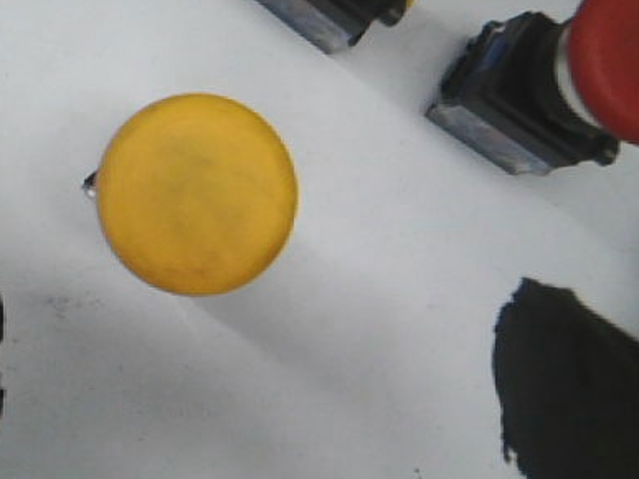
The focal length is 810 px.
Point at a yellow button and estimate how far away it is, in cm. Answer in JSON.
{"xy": [197, 187], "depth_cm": 15.0}
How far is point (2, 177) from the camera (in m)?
0.21
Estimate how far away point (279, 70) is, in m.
0.23
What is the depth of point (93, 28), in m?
0.22
